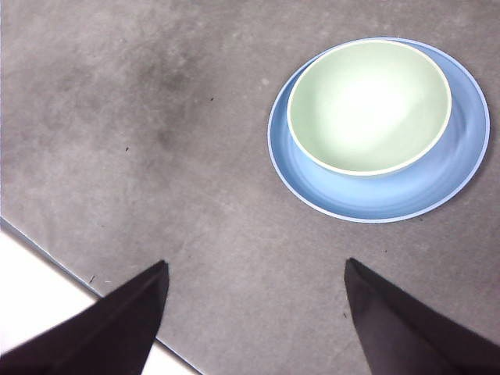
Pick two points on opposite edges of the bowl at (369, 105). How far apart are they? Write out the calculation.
Physical size ~ 13.9 cm
Opposite edges: (287, 107), (451, 107)
Size in the image = 451 - 287 = 164 px
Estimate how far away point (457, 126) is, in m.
0.335
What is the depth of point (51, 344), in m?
0.074
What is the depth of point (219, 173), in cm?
39.2
